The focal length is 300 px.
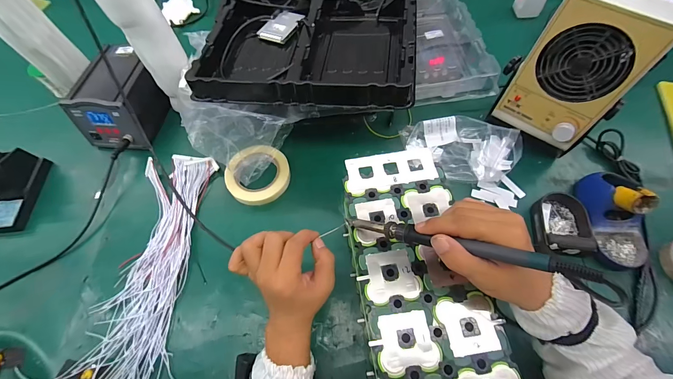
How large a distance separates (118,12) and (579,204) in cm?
78.4

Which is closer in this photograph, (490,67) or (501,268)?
(501,268)

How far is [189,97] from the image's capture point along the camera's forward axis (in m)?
0.497

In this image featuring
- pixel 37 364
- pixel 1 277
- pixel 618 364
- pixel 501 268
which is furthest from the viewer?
pixel 1 277

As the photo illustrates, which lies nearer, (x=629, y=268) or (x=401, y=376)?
(x=401, y=376)

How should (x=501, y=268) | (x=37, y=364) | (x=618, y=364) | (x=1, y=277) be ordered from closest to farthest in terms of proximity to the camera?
(x=501, y=268) < (x=618, y=364) < (x=37, y=364) < (x=1, y=277)

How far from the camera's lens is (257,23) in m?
0.561

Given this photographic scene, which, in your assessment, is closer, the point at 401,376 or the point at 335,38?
the point at 401,376

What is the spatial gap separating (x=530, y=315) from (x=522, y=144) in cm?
35.0

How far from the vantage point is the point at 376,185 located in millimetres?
404

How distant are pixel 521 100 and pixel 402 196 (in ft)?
1.000

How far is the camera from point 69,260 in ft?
1.707

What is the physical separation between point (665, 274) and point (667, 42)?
0.347m

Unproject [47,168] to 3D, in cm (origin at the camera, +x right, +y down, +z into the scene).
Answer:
(-57.7, -4.2, 60.4)

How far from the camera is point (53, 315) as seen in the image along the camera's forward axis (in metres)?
0.468

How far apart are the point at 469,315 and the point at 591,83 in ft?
1.271

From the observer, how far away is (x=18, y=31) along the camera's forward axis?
1.598 feet

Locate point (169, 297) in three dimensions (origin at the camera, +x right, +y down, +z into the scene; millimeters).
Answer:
(-262, 169, 474)

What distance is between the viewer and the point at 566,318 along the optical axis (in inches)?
11.21

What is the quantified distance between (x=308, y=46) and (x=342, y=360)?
0.477 metres

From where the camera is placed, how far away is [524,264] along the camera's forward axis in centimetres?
24.9

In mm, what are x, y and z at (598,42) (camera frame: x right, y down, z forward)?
(357, -201, 412)

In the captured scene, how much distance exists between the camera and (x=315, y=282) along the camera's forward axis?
0.339m
